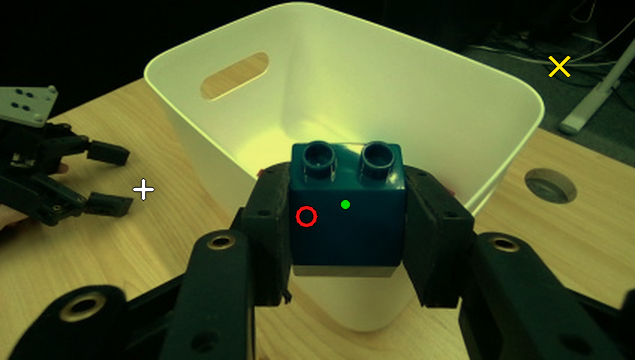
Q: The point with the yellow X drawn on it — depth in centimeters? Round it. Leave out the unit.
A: 160
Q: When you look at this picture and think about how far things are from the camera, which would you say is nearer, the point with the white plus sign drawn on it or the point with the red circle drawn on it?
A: point with the red circle drawn on it
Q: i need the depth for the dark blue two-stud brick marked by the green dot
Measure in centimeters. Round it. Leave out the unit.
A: 9
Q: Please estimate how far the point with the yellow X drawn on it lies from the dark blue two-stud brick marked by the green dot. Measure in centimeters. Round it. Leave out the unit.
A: 200
